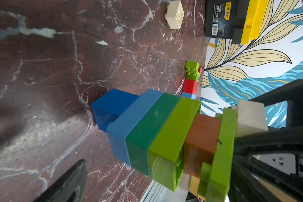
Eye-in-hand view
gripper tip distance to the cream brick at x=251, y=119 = 3.3 inches.
